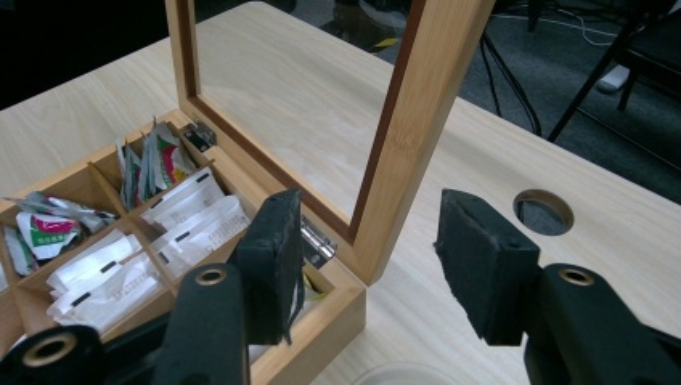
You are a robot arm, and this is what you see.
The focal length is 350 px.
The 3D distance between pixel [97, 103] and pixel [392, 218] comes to 0.446 metres.
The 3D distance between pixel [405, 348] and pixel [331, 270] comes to 0.092 metres.
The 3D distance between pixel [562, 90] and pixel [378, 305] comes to 1.468 metres.
